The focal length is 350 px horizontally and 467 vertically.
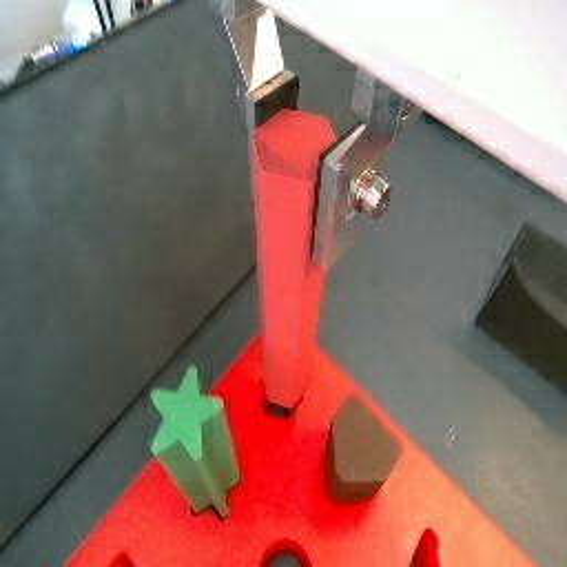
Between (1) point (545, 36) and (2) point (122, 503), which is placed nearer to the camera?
(1) point (545, 36)

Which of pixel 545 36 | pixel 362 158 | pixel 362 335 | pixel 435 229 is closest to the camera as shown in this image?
pixel 545 36

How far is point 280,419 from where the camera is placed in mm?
264

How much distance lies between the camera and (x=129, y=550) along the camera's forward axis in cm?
22.5

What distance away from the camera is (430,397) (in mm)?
326

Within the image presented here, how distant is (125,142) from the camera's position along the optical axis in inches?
12.22

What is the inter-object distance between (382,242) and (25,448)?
0.380 m

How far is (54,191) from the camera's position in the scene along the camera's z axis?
0.281 m

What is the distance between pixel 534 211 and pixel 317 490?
0.402m

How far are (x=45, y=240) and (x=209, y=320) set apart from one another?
155 mm

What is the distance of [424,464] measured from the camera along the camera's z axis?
0.249 metres

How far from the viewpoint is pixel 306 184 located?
11.8cm

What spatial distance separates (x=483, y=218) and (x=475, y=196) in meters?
0.031

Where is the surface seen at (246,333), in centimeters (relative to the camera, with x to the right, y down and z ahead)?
(-3.1, 3.7, 35.8)

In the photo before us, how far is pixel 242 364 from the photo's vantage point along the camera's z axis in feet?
0.937

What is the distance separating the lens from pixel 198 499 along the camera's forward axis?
0.686ft

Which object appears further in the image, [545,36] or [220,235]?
[220,235]

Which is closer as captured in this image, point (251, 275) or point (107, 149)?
point (107, 149)

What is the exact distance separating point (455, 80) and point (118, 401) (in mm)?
321

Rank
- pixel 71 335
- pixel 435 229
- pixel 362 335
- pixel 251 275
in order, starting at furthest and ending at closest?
pixel 435 229
pixel 251 275
pixel 362 335
pixel 71 335

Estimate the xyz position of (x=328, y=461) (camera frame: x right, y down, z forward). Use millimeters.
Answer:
(34, 86, 224)

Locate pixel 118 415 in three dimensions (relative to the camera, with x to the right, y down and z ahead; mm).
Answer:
(-143, 88, 312)

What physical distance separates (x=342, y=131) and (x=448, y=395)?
0.276 m
